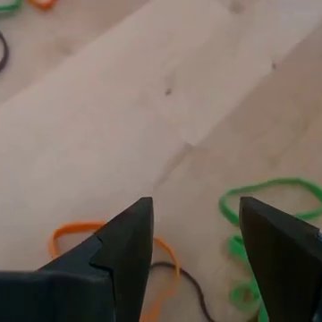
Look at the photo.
The picture puts the point at (241, 23) at a depth of 21.3 cm.
Checking the point at (255, 271) against the point at (61, 81), the one with less depth is the point at (255, 271).
The actual distance between the point at (255, 271) and the point at (108, 76) is close to 14.0 cm.
The point at (108, 76) sits 18.1 cm from the camera.
In camera coordinates, the point at (29, 132) has a depth of 16.3 cm.
The camera is separated from the point at (180, 292) by 16.0 cm.
